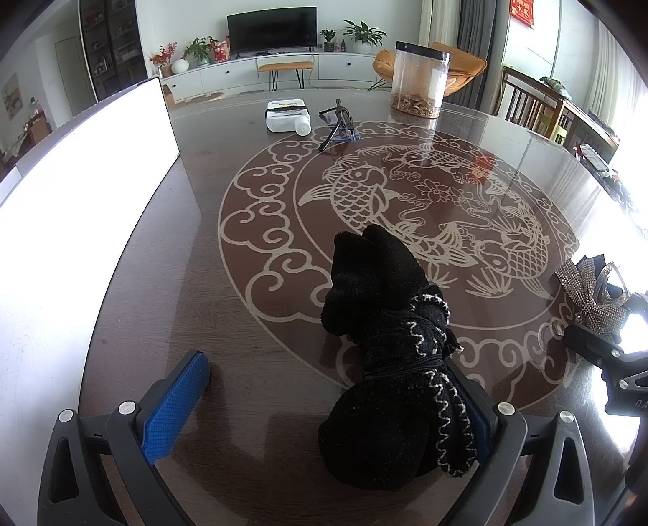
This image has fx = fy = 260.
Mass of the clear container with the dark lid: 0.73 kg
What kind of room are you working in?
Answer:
You are in a home living area, with a television and potted plants along the far wall.
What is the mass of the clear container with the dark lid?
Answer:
0.73 kg
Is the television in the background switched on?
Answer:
No, its screen is dark.
does the point at (253, 151) sit closer to the lens than the dark table @ (163, 307) does
Answer:
no
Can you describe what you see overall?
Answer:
A glossy brown surface with a round fish-and-scroll pattern fills most of the view, and a bundled black cloth item with black-and-white trim lies near the gripper. Further back are a clear container with a dark lid, a pair of folded dark-framed glasses and a white item, while a patterned bow sits to the right. Behind them are a television on a white cabinet, potted plants and an orange-brown chair.
Along the viewing direction, how far away is the white bottle @ (287, 115)?
Answer:
About 10.4 inches from the camera.
